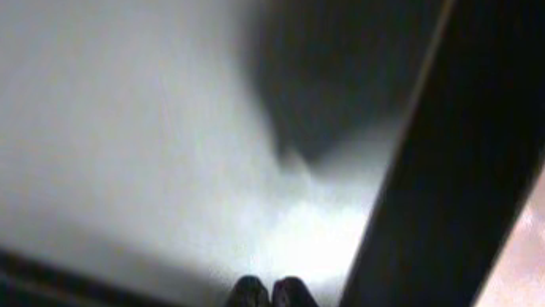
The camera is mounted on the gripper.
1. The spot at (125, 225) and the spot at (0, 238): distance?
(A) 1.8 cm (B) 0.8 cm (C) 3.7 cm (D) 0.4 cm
(C) 3.7 cm
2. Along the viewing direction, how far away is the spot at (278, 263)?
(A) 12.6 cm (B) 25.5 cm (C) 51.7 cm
(A) 12.6 cm
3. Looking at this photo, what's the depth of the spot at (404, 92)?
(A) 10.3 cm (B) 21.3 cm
(A) 10.3 cm
